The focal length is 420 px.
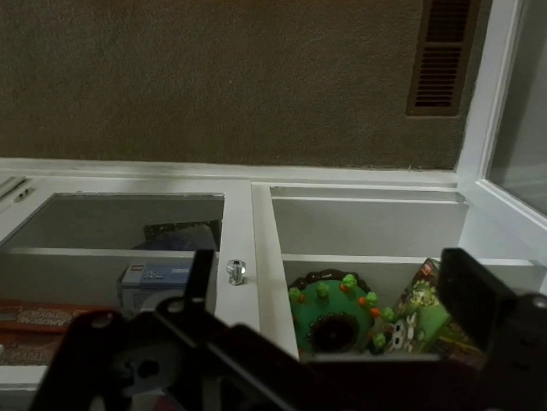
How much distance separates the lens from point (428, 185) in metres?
1.058

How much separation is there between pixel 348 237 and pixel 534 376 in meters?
1.012

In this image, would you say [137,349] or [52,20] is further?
[52,20]

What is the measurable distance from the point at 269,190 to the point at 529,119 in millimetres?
545

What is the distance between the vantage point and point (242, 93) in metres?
1.024

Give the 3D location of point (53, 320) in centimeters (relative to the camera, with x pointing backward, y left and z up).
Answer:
(-72.0, 39.0, -20.4)

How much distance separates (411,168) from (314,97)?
0.326m

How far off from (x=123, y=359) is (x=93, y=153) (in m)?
1.069

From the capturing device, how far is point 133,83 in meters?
0.999

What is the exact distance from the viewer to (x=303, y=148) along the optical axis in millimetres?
1093

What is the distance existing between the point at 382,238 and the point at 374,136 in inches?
10.44

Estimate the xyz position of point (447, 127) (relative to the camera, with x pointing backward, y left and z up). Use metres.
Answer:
(-1.093, -0.441, 0.200)

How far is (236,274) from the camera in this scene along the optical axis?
60.7 cm

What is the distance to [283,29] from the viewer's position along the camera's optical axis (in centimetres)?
96.8

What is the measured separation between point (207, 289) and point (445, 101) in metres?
1.074

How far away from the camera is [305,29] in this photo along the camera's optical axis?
0.972 meters

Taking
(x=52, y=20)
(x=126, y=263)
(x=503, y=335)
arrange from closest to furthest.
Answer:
1. (x=503, y=335)
2. (x=126, y=263)
3. (x=52, y=20)

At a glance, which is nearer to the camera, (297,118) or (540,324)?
(540,324)

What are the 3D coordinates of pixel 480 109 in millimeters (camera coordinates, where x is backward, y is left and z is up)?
(-959, -459, 214)

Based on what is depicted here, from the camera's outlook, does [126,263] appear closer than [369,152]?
Yes

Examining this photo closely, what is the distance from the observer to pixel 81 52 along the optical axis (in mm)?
962

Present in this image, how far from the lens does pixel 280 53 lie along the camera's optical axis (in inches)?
39.01

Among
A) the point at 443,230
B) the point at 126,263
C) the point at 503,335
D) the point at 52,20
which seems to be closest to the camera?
the point at 503,335
